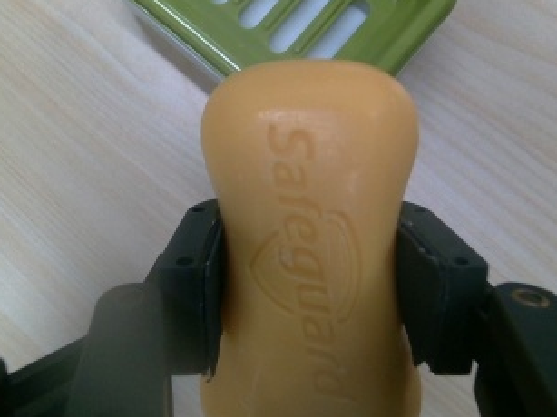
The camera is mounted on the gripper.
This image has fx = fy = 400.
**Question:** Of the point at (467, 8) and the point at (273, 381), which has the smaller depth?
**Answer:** the point at (273, 381)

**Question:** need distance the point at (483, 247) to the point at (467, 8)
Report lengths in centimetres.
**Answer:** 10.7 centimeters

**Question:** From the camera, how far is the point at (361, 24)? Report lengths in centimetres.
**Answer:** 16.7 centimeters

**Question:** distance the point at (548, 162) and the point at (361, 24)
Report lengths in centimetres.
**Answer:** 10.1 centimeters

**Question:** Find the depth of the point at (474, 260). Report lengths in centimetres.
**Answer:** 7.2 centimeters

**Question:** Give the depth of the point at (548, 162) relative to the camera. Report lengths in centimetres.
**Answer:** 17.2 centimeters

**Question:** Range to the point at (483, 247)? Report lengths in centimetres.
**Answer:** 17.2 centimeters

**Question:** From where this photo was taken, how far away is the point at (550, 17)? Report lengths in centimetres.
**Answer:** 17.5 centimeters

